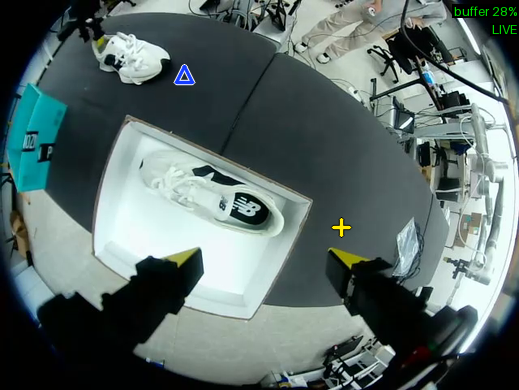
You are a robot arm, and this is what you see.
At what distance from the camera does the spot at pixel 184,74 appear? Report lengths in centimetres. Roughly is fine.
31 centimetres
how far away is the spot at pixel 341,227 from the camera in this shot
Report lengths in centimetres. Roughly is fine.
46 centimetres
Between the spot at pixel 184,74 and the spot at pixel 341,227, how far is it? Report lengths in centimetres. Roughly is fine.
59 centimetres
